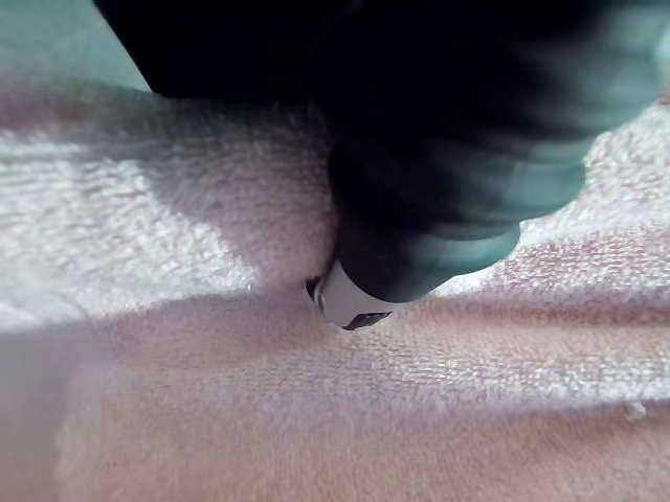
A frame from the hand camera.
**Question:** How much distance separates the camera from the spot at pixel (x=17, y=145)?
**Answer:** Approx. 53 mm.

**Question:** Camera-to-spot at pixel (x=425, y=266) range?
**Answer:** Approx. 53 mm.

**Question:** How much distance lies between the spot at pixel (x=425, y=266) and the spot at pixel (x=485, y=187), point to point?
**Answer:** Approx. 29 mm.

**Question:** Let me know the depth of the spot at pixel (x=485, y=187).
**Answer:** Approx. 69 mm.

